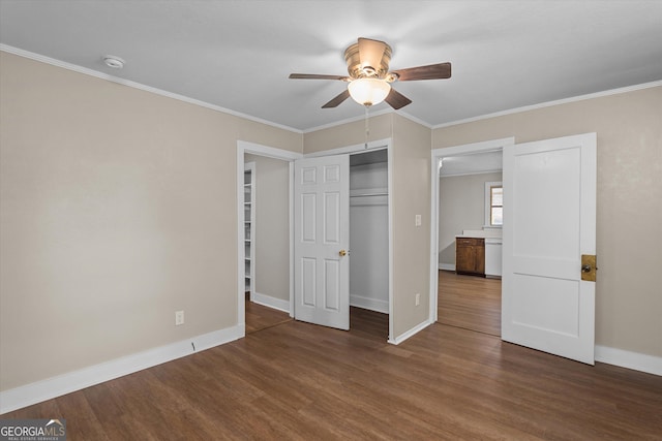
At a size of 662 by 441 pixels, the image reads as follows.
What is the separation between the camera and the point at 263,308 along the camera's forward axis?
478 cm

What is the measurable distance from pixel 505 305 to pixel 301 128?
10.4 feet

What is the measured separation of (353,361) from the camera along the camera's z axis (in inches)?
120

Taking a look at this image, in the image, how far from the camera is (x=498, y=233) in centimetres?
736

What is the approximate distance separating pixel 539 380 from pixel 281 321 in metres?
2.79

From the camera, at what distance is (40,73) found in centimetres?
240

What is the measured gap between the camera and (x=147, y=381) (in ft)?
8.76

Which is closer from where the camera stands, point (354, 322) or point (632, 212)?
point (632, 212)

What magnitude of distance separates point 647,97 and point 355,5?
2.83 metres

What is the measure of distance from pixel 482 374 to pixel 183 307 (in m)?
2.80

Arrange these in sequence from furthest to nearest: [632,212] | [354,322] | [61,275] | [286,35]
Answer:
[354,322] → [632,212] → [61,275] → [286,35]

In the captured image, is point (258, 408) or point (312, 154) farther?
point (312, 154)

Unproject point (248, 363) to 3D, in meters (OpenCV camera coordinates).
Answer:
(-0.76, 1.31, 3.03)

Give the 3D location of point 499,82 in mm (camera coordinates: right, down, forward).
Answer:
(1439, -1186, 2814)

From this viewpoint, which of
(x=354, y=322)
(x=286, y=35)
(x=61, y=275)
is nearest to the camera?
(x=286, y=35)

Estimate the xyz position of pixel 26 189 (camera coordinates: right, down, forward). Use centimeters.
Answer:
(-217, -22, 234)

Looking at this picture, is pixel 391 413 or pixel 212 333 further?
pixel 212 333

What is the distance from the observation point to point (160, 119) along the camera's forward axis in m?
3.03

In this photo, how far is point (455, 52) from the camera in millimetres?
2307

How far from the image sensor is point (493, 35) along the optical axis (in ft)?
6.87

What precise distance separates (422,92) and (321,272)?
232cm

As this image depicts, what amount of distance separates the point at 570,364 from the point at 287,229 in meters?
3.45

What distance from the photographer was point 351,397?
2.46 m
